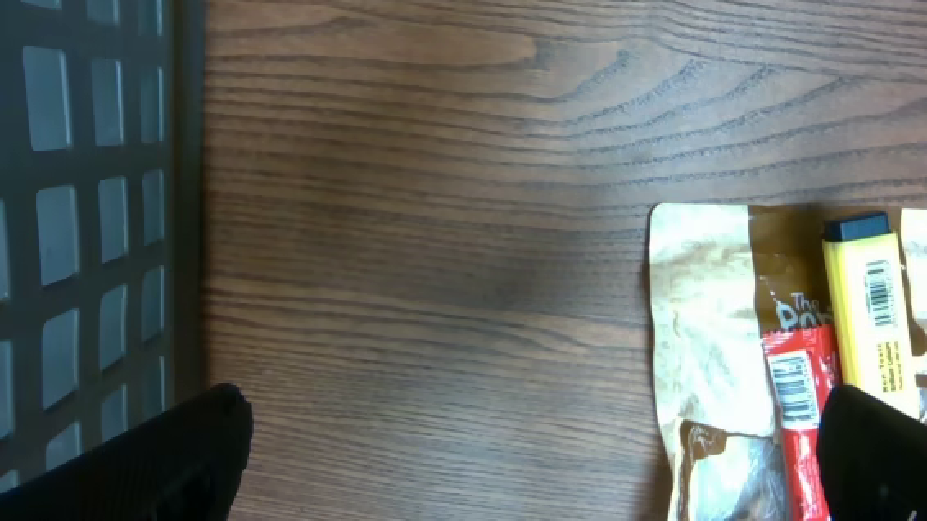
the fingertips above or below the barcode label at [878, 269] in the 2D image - below
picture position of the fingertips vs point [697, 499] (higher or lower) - higher
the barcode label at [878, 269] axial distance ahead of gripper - 10cm
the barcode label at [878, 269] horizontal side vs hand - right
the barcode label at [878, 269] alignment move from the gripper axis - right: 14cm, down: 3cm
